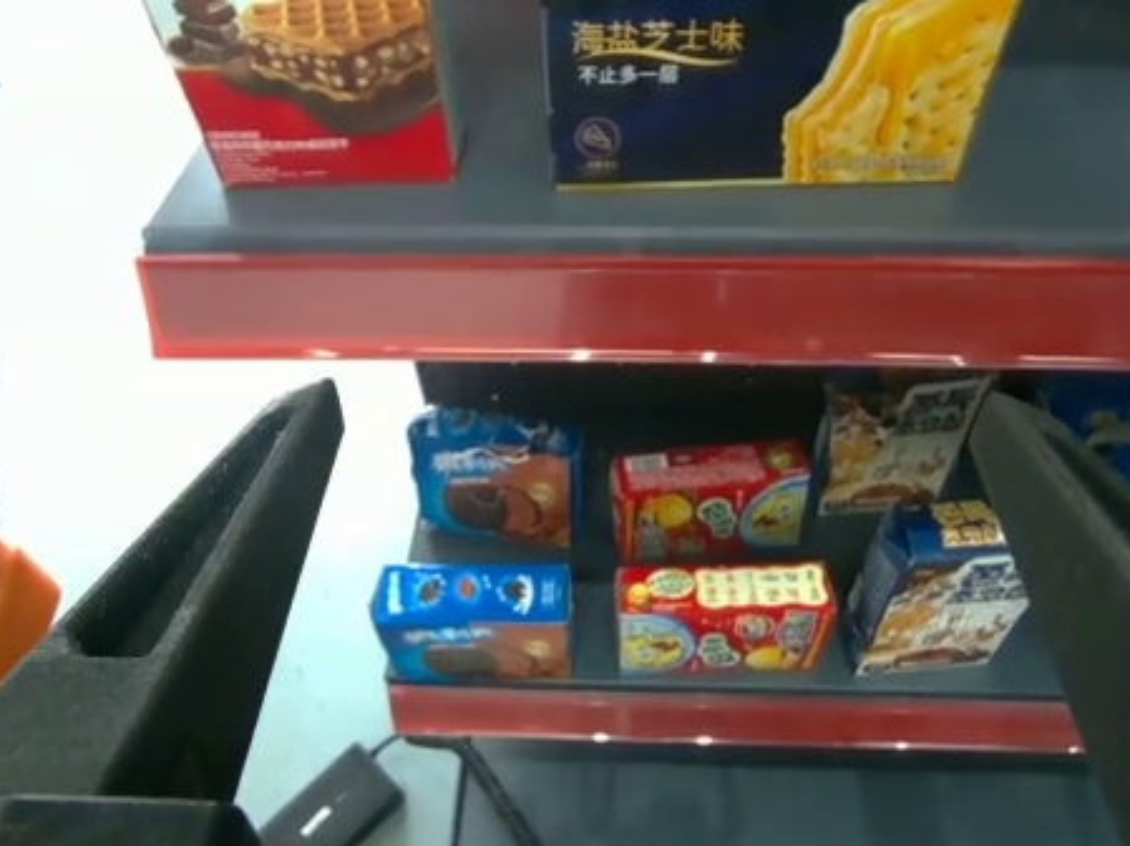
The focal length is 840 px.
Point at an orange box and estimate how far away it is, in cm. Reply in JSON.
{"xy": [710, 618], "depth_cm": 57.6}
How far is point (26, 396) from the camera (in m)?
1.434
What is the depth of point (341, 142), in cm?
32.0
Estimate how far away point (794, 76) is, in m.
0.294
